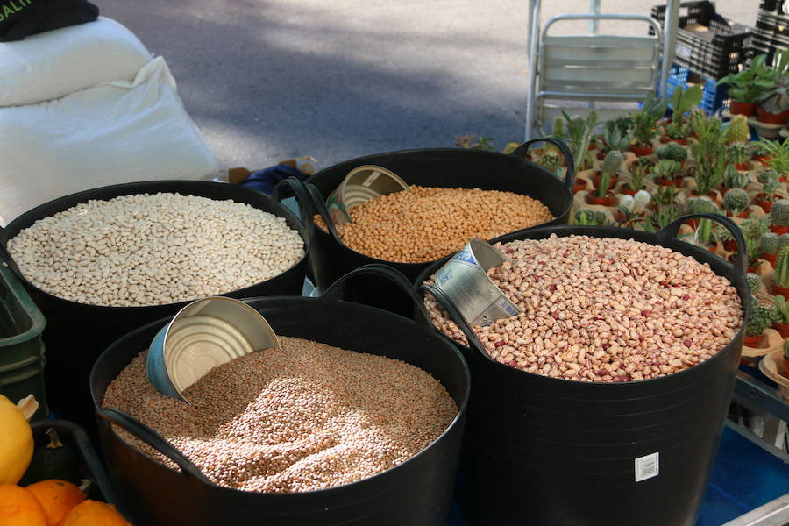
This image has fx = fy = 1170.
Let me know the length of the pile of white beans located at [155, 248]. approximately 0.39 meters
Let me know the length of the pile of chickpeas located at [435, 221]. approximately 0.32 meters
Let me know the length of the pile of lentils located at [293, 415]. approximately 0.38 meters
